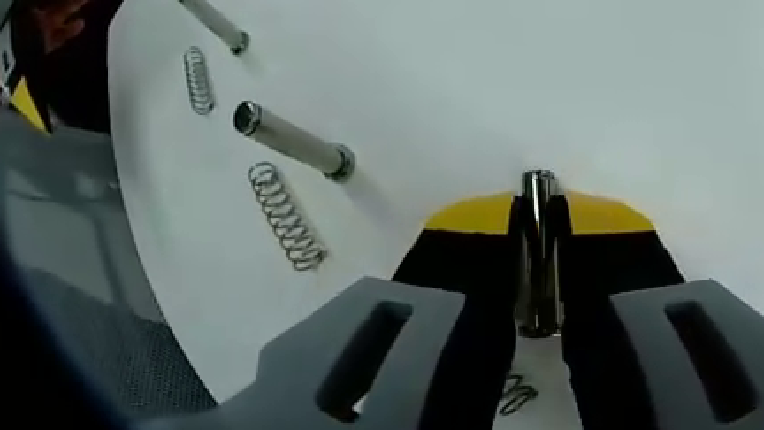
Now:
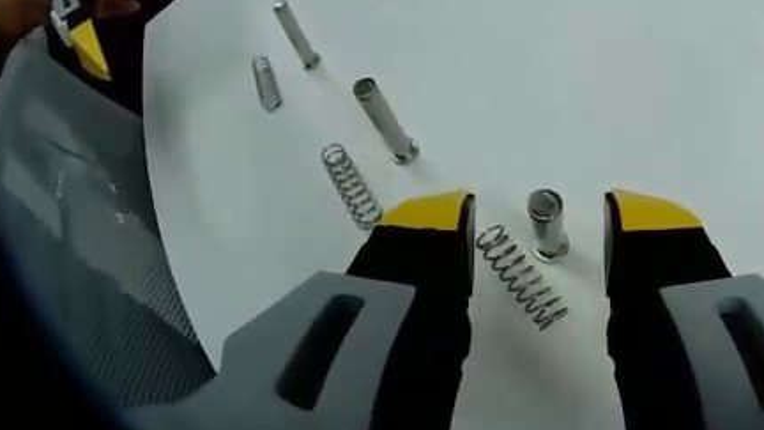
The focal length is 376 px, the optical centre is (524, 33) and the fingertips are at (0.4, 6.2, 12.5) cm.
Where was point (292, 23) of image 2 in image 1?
[207, 8]
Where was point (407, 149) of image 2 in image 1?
[340, 163]
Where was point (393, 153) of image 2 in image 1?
[323, 170]
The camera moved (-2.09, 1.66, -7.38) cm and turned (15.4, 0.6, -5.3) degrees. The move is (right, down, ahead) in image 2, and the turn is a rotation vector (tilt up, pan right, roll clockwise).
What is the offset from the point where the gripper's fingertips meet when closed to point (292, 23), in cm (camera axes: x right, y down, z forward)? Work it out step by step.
Same point in image 1: (207, 8)
Lens distortion: too large to triangulate
Depth ≈ 22.4 cm
Right of the camera ≈ -16.1 cm
Down from the camera ≈ -0.6 cm
From the fingertips = (right, down, depth) - fingertips = (-16.1, -0.6, 22.4) - (0.4, 6.2, 12.5) = (-16.5, -6.8, 9.9) cm
Is that point where the fingertips would close? no
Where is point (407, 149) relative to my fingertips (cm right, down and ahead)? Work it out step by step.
Same point in image 1: (340, 163)
Lens distortion: too large to triangulate
Depth ≈ 18.7 cm
Right of the camera ≈ -6.3 cm
Down from the camera ≈ 6.2 cm
From the fingertips = (right, down, depth) - fingertips = (-6.3, 6.2, 18.7) - (0.4, 6.2, 12.5) = (-6.7, 0.0, 6.2) cm
Is that point where the fingertips would close? no
